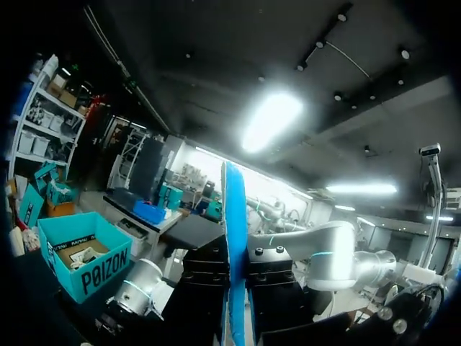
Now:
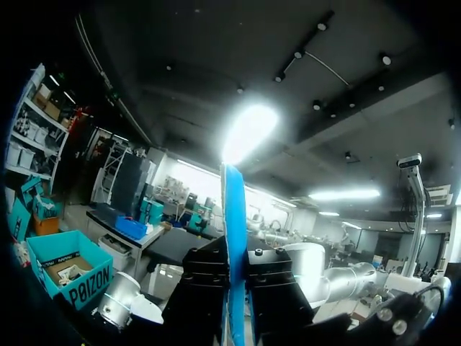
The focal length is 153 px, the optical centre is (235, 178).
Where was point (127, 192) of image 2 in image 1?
[146, 177]
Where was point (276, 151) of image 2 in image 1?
[297, 140]
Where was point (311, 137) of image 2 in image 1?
[332, 127]
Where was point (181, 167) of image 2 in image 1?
[200, 155]
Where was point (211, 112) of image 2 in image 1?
[232, 99]
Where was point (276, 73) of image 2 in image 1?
[298, 62]
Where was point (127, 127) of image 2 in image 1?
[145, 115]
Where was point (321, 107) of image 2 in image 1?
[342, 97]
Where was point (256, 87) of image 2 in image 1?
[278, 75]
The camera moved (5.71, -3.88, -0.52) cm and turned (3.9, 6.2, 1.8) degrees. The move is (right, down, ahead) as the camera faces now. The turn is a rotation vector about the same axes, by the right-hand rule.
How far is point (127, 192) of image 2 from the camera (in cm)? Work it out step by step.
Match in image 1: (146, 177)
Lens distortion: too large to triangulate
Estimated depth ~ 145.5 cm
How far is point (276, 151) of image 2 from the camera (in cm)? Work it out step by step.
Match in image 1: (297, 140)
Lens distortion: too large to triangulate
Estimated depth ~ 278.8 cm
